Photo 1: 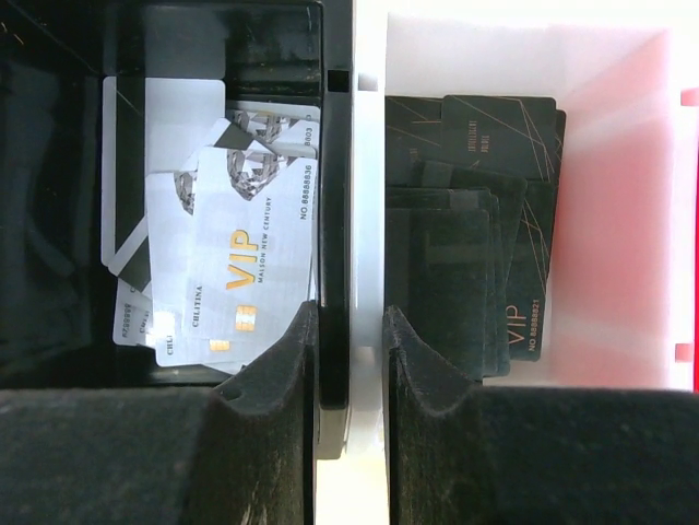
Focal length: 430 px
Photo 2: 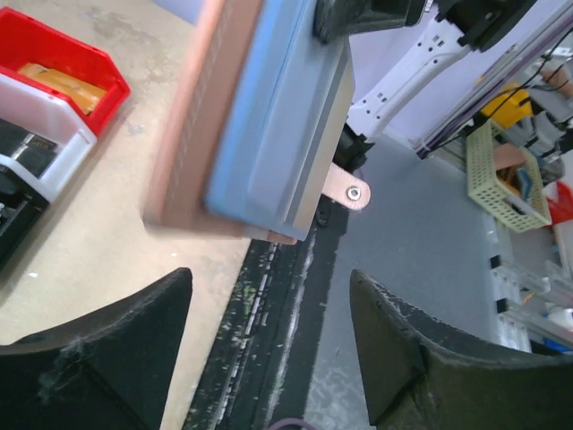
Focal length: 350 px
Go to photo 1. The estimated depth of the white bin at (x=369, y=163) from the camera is 5 inches.
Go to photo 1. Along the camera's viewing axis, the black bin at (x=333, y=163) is 5 inches out.
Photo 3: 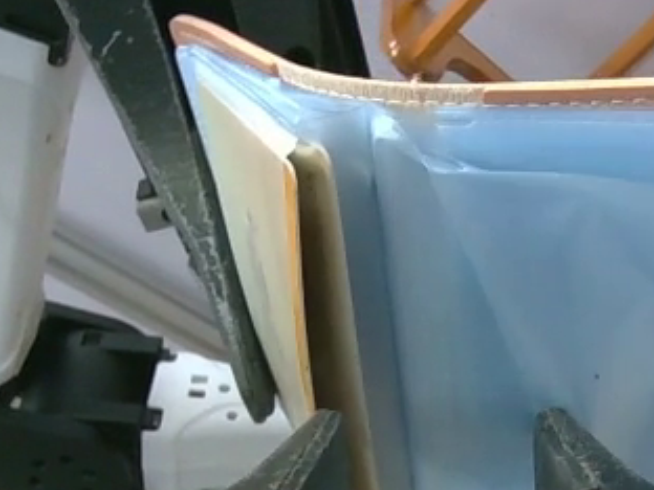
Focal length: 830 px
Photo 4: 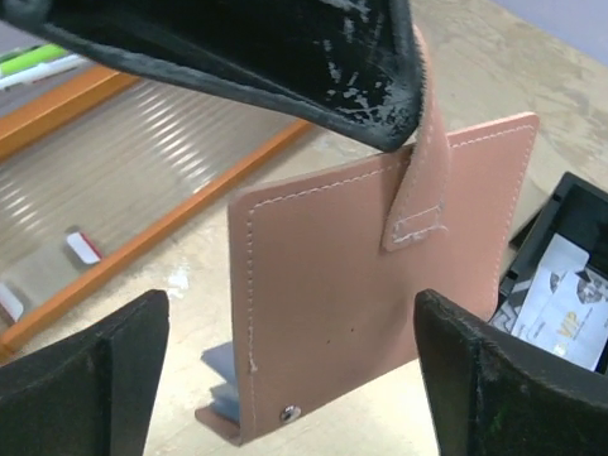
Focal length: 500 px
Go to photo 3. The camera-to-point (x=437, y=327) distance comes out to 6 inches.
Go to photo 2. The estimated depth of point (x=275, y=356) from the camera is 19 inches.
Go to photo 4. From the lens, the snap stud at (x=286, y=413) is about 6 inches away.
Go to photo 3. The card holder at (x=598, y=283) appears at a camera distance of 5 inches.
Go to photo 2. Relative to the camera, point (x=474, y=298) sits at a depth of 29 inches.
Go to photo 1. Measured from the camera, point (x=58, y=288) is 7 inches away.
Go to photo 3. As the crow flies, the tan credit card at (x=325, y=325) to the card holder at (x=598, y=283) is 2 inches.
